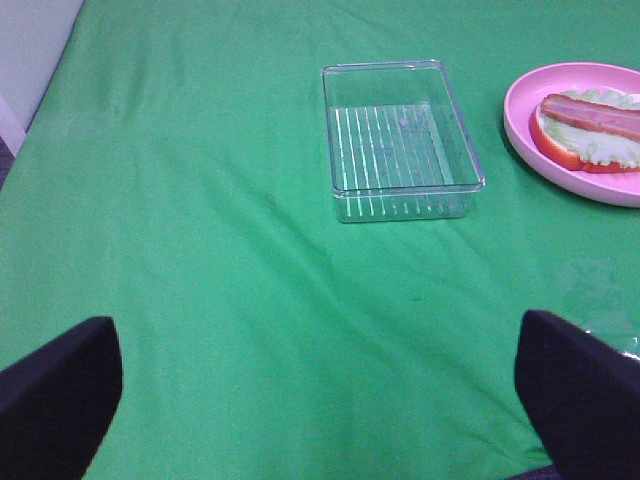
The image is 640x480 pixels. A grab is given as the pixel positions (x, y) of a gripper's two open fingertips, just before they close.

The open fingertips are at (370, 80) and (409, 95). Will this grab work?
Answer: No

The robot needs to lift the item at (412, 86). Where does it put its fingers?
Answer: [[427, 138], [476, 135]]

